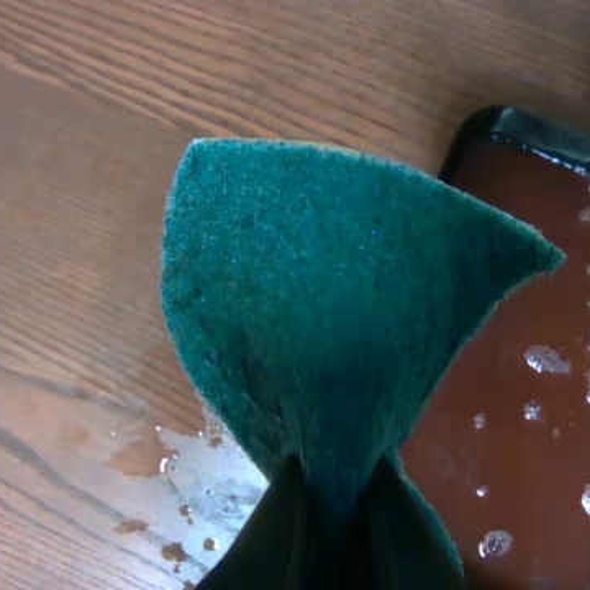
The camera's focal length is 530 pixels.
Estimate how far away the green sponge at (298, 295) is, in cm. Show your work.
Real span ≈ 5.4 cm
Edges: (210, 401), (406, 168)
Span in the image = √((406 − 210)² + (401 − 168)²) = 304 px
Depth = focal length × real span / span in the image = 530 × 5.4 / 304 = 9.4 cm
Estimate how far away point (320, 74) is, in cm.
34.3
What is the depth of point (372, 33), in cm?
34.1
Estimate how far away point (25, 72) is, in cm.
36.0
